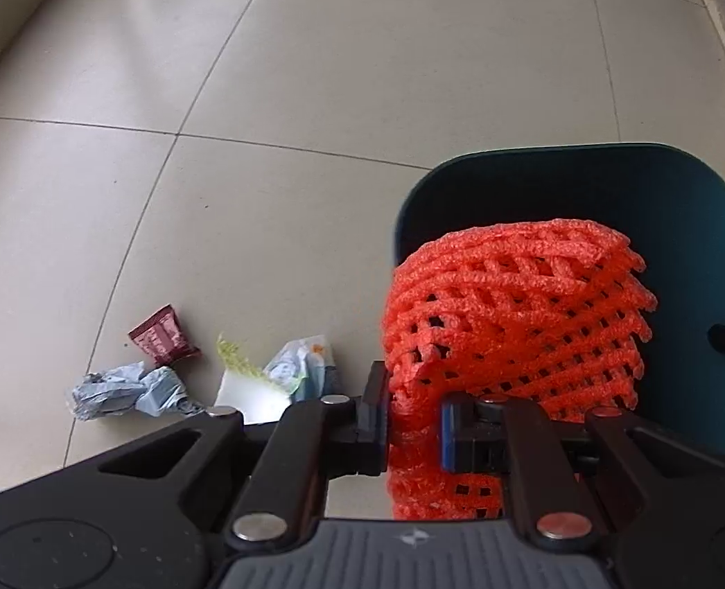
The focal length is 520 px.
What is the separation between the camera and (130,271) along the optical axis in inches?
20.73

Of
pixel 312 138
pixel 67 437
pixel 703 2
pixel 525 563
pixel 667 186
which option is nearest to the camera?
pixel 525 563

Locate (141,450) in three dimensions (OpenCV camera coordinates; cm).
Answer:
(-3.9, 2.8, 8.2)

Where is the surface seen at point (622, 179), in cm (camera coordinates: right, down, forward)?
(15.9, -6.9, 28.4)

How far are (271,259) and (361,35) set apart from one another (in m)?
0.364

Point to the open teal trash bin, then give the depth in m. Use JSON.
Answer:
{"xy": [716, 232], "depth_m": 0.277}

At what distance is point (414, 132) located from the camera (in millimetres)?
602

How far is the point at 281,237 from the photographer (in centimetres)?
54.7

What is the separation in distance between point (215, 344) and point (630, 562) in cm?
48.9

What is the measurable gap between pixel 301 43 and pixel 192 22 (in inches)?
7.44

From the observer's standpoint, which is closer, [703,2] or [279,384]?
[279,384]

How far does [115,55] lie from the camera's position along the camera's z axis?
651mm

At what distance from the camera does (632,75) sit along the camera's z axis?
650 mm

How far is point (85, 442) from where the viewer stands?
0.470 metres

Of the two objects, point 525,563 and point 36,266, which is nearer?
point 525,563

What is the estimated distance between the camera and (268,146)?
590 millimetres

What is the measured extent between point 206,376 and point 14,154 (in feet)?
1.429

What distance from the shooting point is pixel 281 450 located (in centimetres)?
8.4

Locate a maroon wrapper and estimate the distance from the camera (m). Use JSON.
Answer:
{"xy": [162, 335], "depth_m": 0.499}

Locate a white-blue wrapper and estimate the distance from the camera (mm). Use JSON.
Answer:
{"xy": [278, 378], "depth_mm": 479}

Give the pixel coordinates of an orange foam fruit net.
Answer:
(515, 322)
